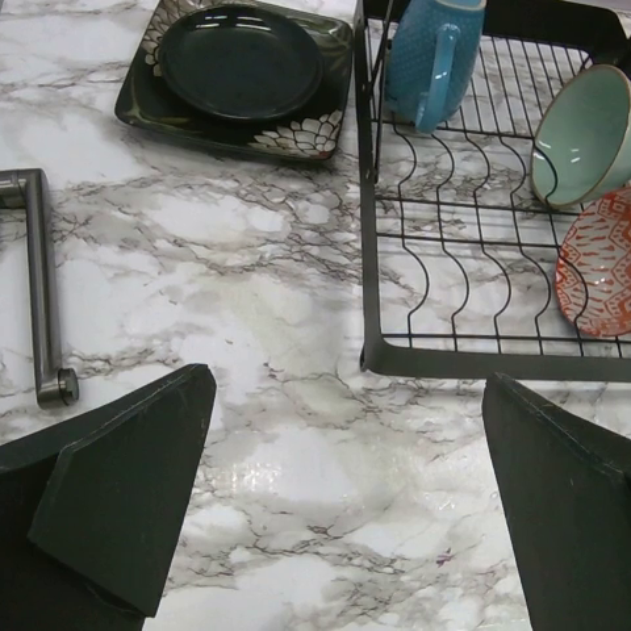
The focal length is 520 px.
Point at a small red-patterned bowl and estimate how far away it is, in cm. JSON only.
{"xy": [622, 253], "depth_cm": 43.4}
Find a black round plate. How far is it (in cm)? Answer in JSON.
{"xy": [239, 62], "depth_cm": 48.1}
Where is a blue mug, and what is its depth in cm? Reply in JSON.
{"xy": [438, 33], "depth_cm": 40.7}
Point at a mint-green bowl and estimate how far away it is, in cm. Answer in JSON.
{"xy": [593, 134], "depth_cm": 45.7}
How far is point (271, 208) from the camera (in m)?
0.447
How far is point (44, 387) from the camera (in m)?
0.328
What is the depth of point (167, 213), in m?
0.426
